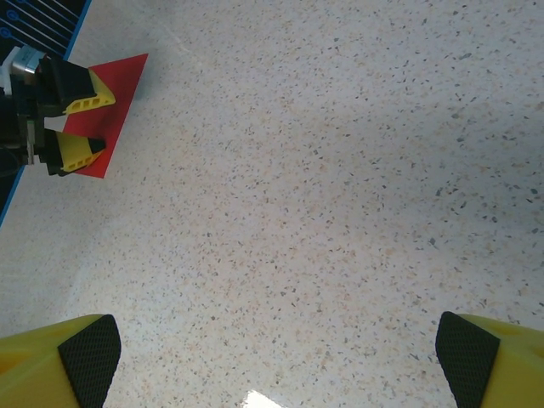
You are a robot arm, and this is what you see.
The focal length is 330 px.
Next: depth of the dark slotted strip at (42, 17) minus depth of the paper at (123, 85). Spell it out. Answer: eighteen centimetres
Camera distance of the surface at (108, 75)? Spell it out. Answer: fifty-three centimetres
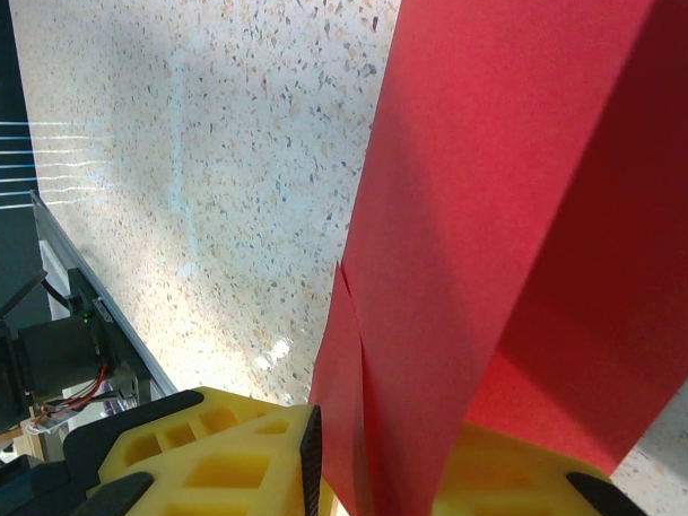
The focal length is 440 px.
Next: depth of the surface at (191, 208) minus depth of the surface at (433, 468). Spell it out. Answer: seventeen centimetres
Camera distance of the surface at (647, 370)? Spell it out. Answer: eight centimetres
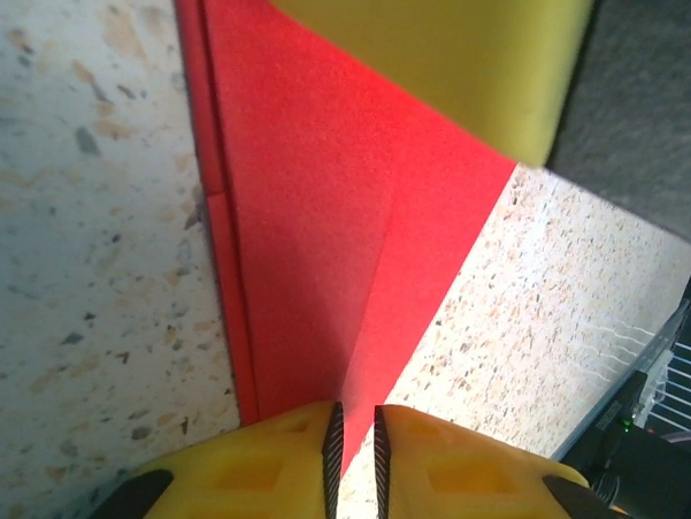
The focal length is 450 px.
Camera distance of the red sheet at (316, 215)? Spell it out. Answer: seven centimetres
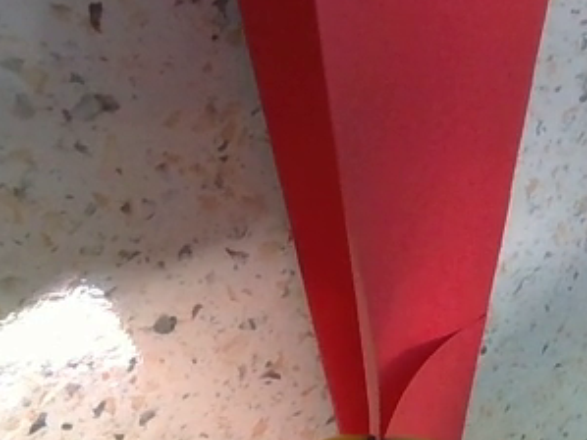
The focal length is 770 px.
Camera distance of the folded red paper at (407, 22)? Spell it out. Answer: twelve centimetres
